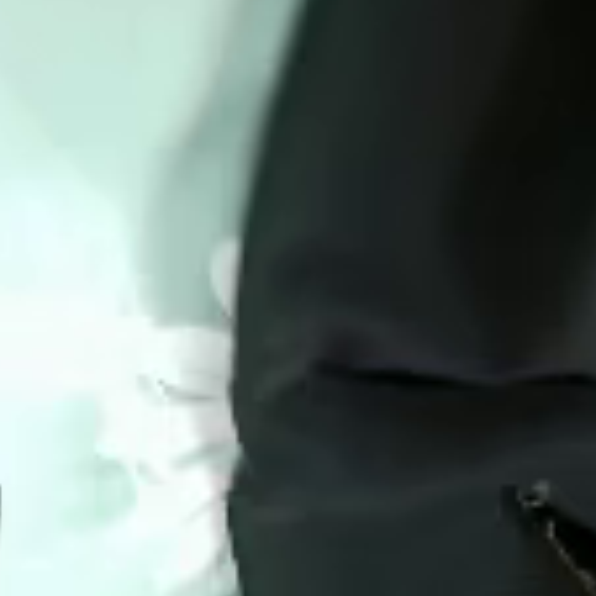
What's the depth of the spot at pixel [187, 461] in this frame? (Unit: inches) 10.1 in
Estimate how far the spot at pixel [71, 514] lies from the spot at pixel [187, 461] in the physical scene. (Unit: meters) 0.026 m
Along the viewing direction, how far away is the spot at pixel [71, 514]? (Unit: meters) 0.246 m
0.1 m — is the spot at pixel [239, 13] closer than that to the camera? No
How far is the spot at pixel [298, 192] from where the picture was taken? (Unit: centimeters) 22.7 cm
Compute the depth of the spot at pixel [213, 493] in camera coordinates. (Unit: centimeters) 26.9 cm
